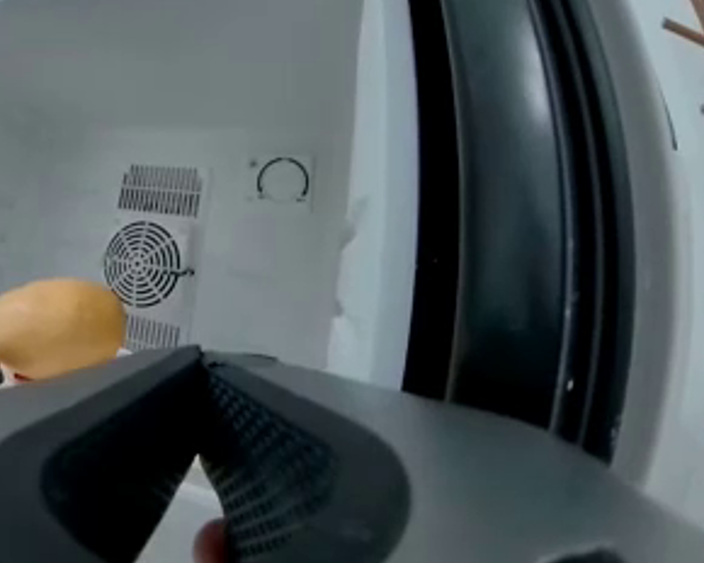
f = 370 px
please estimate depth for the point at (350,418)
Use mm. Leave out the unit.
82
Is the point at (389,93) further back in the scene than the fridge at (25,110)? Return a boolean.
False
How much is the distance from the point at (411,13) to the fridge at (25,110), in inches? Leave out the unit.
14.0
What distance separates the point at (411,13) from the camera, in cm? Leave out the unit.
10.9
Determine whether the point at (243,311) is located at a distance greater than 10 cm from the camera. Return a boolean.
True
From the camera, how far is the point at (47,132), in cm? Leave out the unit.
27.6
